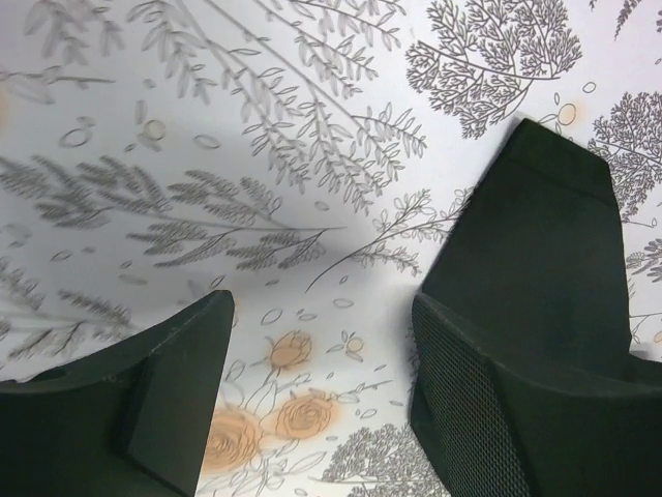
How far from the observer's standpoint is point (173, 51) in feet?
0.405

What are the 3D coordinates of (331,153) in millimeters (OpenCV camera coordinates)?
(3, -36, 149)

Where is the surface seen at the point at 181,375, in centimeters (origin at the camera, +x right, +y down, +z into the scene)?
(-3.5, 3.0, 9.9)

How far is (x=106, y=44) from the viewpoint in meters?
0.118

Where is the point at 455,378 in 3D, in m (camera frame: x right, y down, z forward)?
(0.033, 0.031, 0.099)

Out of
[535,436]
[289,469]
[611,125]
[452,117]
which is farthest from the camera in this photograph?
[289,469]

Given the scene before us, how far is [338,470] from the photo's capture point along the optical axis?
0.698ft

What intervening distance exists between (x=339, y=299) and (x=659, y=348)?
0.222 metres

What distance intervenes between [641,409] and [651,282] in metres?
0.237

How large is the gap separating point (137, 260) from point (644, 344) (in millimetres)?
287

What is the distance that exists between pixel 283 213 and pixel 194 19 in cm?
6.8

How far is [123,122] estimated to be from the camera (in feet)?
0.416

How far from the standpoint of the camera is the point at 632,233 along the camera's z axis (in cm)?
20.7

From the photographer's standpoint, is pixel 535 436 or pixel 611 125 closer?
pixel 535 436

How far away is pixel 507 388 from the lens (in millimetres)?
71

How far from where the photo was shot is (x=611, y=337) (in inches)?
9.06

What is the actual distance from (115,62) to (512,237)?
166mm

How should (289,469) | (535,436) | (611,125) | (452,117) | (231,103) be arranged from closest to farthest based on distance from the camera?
1. (535,436)
2. (231,103)
3. (452,117)
4. (611,125)
5. (289,469)

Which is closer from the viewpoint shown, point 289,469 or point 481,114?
point 481,114

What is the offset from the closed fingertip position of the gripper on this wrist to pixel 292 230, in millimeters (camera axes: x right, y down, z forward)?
(-10, -26, 6)

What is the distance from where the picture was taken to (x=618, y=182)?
0.192 metres

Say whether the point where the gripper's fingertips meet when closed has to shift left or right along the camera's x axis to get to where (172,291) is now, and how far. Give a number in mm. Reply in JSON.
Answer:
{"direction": "left", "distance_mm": 55}

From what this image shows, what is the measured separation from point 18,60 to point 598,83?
21.1 centimetres

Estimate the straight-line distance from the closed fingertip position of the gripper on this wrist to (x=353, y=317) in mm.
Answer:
34

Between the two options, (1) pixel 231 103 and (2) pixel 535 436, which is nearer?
(2) pixel 535 436

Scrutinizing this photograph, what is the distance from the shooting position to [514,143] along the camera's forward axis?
0.163 meters

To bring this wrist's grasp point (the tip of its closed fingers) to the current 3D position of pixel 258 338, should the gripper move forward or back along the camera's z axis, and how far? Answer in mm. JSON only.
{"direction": "forward", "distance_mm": 20}
